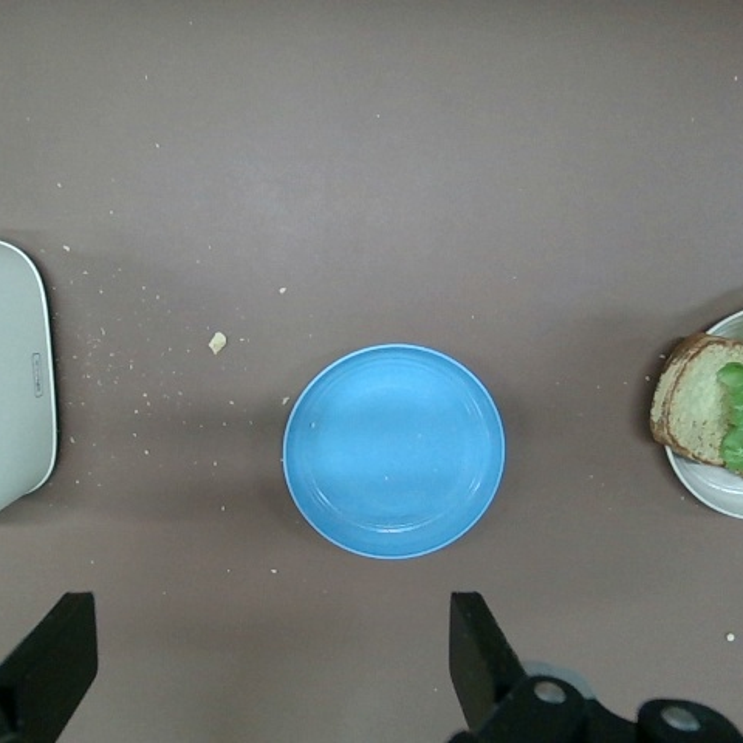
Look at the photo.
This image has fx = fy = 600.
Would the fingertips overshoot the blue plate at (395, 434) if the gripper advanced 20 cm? No
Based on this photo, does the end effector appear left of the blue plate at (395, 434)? Yes
